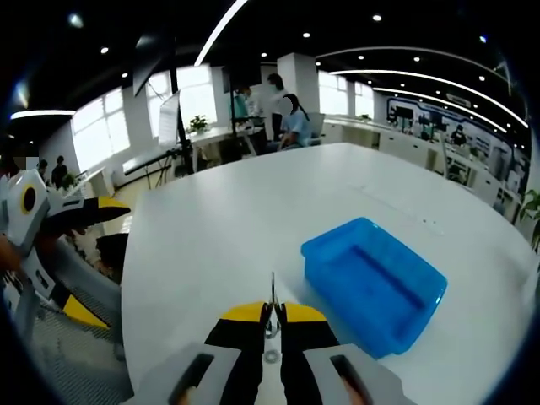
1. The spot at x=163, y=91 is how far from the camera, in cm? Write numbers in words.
two hundred seventy-three centimetres
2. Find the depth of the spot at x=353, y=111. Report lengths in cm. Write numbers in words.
four hundred seventy-seven centimetres
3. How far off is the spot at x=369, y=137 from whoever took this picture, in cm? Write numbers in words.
two hundred ninety-five centimetres
